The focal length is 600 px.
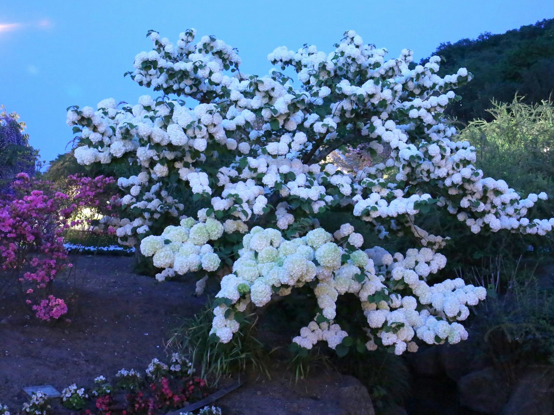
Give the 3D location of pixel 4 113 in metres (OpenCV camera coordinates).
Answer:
(-5.57, -1.92, 12.36)

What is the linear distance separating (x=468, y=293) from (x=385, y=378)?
1097mm

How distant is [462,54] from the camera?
2449 cm

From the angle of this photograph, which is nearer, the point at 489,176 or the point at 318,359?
the point at 318,359

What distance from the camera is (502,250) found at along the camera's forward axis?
5844 millimetres

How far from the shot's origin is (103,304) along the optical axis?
16.6 ft

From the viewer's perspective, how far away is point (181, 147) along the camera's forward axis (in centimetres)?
401

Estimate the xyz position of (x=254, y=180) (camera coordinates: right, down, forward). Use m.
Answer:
(-0.16, -0.18, 4.12)

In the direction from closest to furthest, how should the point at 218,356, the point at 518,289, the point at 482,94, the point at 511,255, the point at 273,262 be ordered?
the point at 273,262 < the point at 218,356 < the point at 518,289 < the point at 511,255 < the point at 482,94

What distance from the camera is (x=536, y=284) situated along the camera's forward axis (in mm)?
5079

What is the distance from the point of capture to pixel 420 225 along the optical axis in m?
6.20

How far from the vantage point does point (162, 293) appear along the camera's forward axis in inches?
225

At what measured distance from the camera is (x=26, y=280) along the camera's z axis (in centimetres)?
514

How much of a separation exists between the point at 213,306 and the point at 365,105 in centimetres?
188

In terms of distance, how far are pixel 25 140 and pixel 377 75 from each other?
32.6 feet

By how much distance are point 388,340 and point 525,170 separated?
4.40 metres

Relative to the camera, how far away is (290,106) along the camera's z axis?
4.10 metres

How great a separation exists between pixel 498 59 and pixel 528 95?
4059 mm

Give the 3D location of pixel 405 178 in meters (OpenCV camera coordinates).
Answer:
(0.99, -0.22, 4.59)

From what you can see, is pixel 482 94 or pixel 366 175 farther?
pixel 482 94

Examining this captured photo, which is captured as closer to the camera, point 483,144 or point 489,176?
point 489,176

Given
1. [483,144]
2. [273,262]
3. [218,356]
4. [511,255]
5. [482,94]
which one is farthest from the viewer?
[482,94]

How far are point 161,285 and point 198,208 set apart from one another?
132cm
